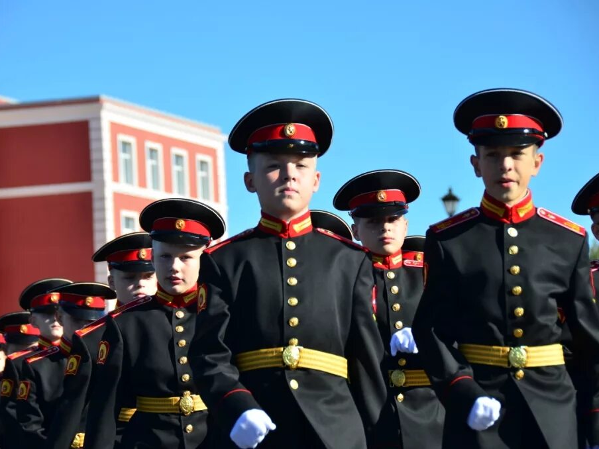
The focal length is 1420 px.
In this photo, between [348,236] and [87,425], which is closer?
[87,425]

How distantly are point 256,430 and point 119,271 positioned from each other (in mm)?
5666

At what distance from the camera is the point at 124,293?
40.9ft

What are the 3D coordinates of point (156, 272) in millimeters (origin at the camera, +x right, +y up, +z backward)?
(-1068, -358, -10588)

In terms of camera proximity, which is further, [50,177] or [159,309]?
[50,177]

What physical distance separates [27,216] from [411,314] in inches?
2077

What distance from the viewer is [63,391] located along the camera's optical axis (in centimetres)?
1114

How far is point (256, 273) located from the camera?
7780mm

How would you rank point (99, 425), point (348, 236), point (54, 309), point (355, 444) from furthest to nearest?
point (54, 309) > point (348, 236) > point (99, 425) > point (355, 444)

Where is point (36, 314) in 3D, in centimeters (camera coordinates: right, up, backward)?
(-292, -100, -1579)

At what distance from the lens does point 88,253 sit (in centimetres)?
6117

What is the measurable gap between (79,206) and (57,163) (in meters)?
2.28

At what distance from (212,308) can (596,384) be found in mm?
2167

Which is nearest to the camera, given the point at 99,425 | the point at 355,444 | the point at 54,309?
the point at 355,444

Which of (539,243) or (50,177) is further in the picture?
(50,177)

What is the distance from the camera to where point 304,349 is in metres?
7.66

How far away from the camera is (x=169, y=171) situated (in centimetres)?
6709

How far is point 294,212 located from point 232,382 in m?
1.06

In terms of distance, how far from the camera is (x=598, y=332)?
791 centimetres

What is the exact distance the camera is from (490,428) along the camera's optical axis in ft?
25.0

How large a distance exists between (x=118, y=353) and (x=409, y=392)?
2233mm

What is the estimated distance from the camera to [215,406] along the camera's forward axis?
7.43 meters

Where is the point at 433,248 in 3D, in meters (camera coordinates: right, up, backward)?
(0.75, -0.13, -8.04)
